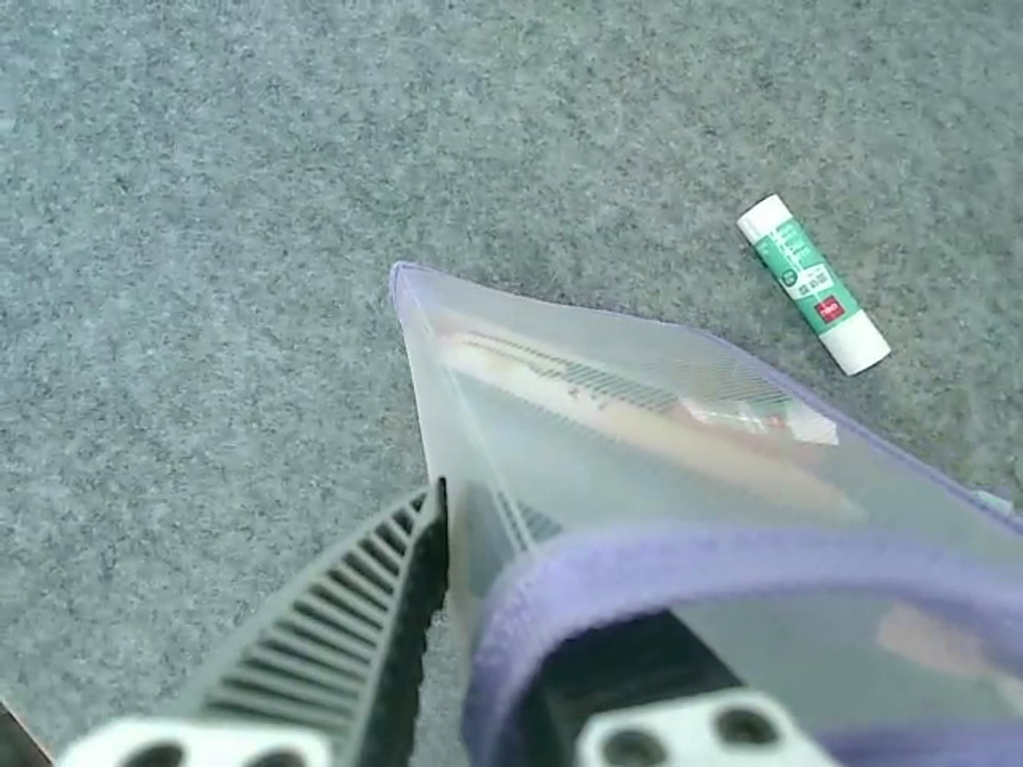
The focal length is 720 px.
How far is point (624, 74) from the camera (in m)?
0.328
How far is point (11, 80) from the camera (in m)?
0.308
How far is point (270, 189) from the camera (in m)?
0.307
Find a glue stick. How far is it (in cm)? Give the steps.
Location: (787, 248)
Endpoints: (756, 207), (871, 365)
Span in the image = √((871 − 756)² + (365 − 207)²) = 195 px
Real span ≈ 8.0 cm
Depth = focal length × real span / span in the image = 720 × 8.0 / 195 = 29.5 cm
